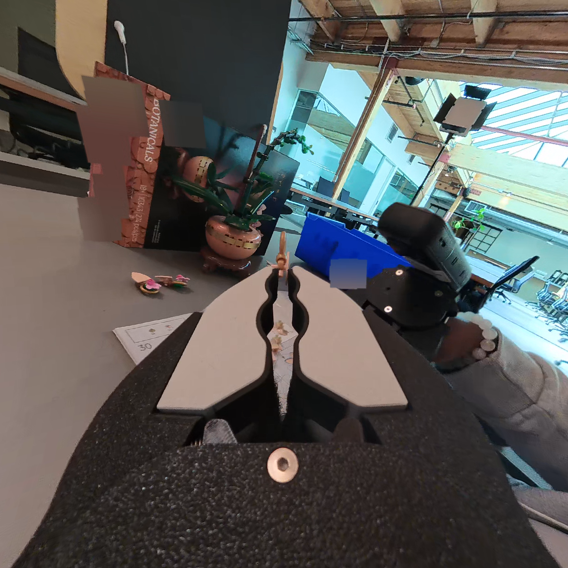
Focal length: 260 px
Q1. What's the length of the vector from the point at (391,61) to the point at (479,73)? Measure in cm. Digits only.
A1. 131.2

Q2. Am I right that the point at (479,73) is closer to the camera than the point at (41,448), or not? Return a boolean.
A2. false

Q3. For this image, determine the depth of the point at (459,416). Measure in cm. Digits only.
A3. 6.1

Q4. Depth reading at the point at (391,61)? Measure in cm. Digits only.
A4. 405.5

